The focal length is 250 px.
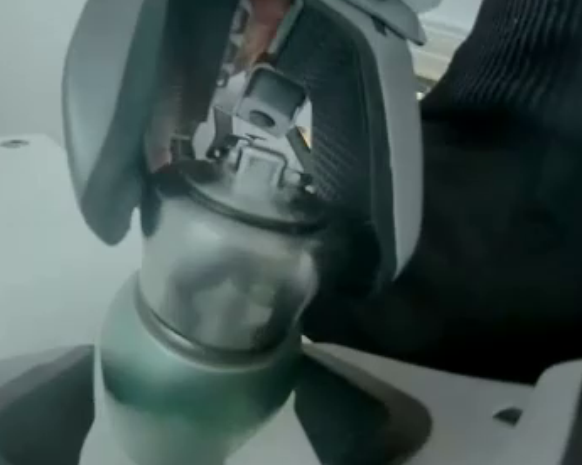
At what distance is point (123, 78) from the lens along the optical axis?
0.167ft

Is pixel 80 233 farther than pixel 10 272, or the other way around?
pixel 80 233

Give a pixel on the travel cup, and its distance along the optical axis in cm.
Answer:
[193, 376], 4.6 cm

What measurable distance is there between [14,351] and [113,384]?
142 millimetres

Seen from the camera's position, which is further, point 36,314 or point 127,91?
point 36,314

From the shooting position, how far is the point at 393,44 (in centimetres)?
10.9

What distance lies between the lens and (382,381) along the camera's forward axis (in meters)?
0.055

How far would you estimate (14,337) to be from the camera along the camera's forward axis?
97mm

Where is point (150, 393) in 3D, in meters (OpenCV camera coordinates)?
(-0.029, 0.038, 0.047)

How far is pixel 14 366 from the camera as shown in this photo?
0.095 feet

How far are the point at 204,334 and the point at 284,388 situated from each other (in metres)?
0.031

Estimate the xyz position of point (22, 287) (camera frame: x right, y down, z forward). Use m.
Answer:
(-0.210, 0.049, 0.127)

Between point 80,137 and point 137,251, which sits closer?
point 80,137

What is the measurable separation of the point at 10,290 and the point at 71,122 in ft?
0.633

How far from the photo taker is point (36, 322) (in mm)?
116

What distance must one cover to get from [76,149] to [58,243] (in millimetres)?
228

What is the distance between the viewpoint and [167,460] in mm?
55

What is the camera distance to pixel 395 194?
8.7 centimetres
